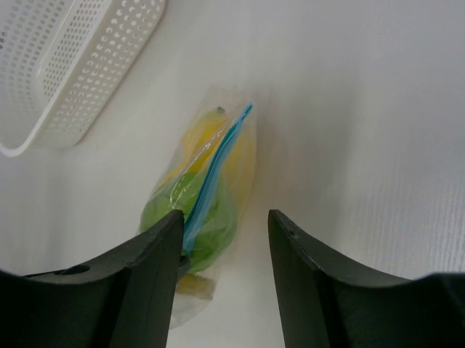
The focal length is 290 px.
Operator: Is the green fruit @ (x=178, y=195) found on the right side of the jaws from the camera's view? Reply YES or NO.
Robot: NO
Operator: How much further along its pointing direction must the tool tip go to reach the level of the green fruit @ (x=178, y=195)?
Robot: 1 inch
